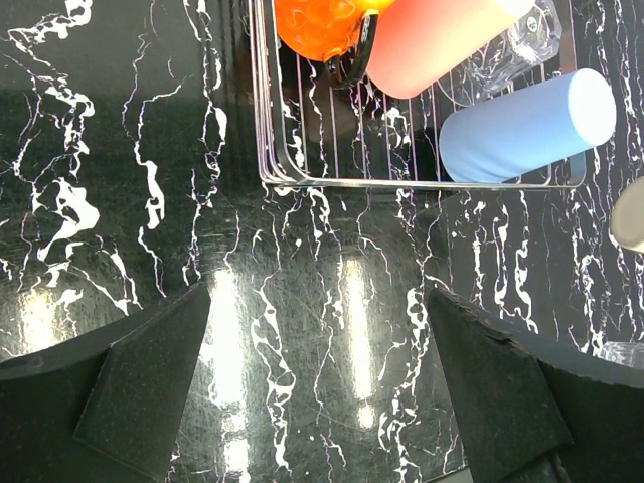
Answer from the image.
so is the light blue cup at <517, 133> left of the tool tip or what No
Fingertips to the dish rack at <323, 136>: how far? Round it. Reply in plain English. 26 centimeters away.
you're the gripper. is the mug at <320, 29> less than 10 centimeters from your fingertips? No
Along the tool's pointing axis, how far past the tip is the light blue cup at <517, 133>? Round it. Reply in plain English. Looks like 20 centimeters.
